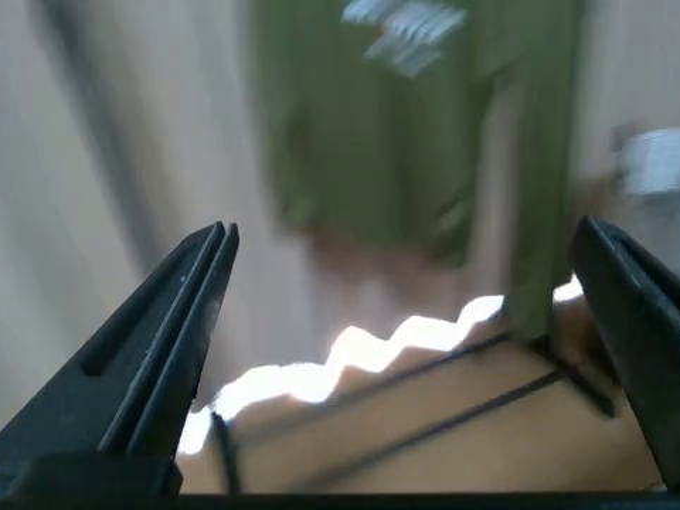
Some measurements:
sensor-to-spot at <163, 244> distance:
80.3 cm
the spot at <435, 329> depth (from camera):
106.5 cm
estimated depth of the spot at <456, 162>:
62.9 cm
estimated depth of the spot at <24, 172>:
67.1 cm
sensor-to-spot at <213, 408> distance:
100.3 cm
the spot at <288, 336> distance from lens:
95.1 cm
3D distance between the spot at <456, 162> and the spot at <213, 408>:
73.6 cm
